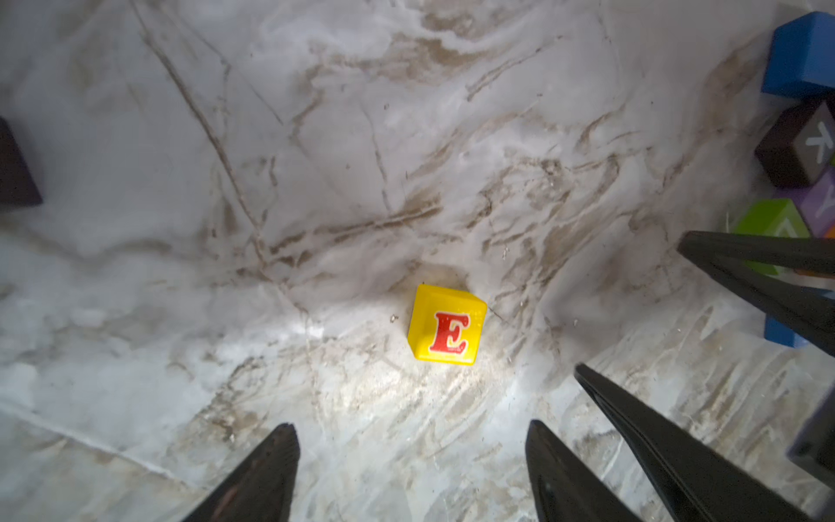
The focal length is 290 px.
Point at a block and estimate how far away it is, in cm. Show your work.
Position in the image: (448, 316)
Opposite edges: (410, 319), (480, 333)
Apparent span = √((480 − 410)² + (333 − 319)²) = 71 px
Actual span ≈ 3.1 cm
Depth = focal length × actual span ÷ apparent span = 290 × 3.1 ÷ 71 = 12.7 cm
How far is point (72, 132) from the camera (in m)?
0.11
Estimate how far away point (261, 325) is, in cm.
13.1
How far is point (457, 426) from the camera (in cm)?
16.0
